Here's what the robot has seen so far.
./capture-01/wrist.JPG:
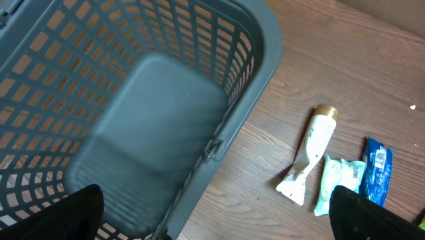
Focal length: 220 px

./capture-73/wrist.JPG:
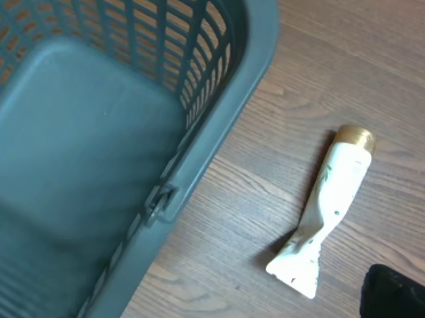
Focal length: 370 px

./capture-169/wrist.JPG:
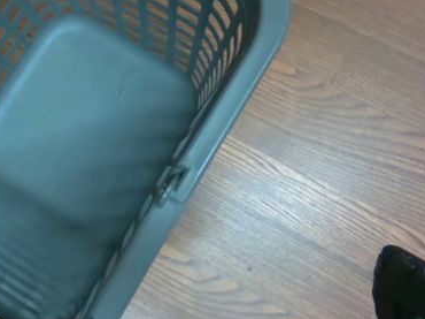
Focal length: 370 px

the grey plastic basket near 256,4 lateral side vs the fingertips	right
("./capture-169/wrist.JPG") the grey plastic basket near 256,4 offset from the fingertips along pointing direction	16.3 cm
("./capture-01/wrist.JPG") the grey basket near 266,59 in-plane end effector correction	right: 4.8 cm and up: 3.6 cm
